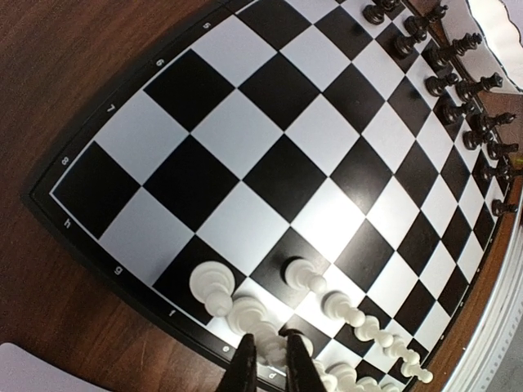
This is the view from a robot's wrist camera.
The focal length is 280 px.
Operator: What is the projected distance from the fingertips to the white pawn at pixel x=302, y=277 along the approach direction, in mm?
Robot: About 36 mm along the axis.
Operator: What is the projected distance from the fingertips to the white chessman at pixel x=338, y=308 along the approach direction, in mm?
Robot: About 35 mm along the axis.
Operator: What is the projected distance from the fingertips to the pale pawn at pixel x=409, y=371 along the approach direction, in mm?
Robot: About 28 mm along the axis.
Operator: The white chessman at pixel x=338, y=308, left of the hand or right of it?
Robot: The white chessman at pixel x=338, y=308? right.
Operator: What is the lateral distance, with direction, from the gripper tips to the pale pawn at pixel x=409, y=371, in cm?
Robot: 9.8 cm right to line up with the pale pawn at pixel x=409, y=371.
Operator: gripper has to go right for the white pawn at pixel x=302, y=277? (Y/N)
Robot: Y
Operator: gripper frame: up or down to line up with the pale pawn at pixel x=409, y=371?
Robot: For pointing at the pale pawn at pixel x=409, y=371, the required vertical shift in gripper coordinates is down.
